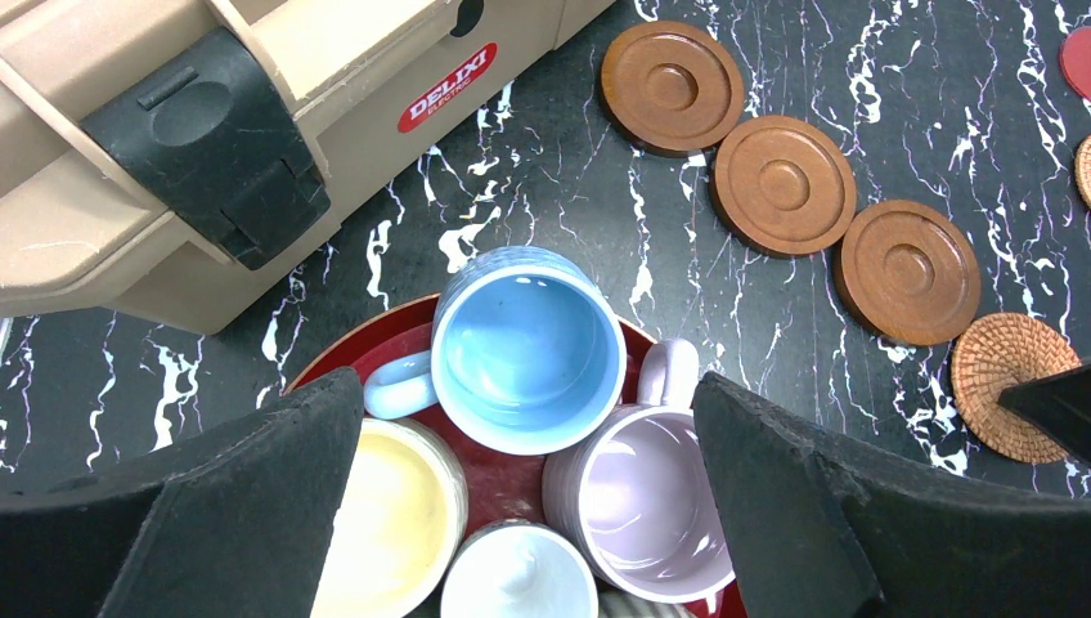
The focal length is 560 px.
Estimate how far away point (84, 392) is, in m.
0.323
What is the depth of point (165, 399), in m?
0.328
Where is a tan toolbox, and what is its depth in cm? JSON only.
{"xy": [165, 215], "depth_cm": 17.6}
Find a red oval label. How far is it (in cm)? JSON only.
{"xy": [471, 70], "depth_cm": 32.6}
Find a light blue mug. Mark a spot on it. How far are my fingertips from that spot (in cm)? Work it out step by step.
Where the fingertips would meet: pixel (526, 380), depth ~ 14.9 cm
Light blue mug: pixel (520, 370), depth ~ 32.6 cm
Forward = object depth - fingertip depth = 32.6 - 14.9 = 17.7 cm
Right of the fingertips ~ -0.6 cm
Down from the fingertips ~ 1.5 cm
Straight-line distance = sqrt(forward**2 + right**2 + down**2) = sqrt(17.7**2 + (-0.6)**2 + 1.5**2) = 17.8 cm
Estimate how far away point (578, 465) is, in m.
0.266
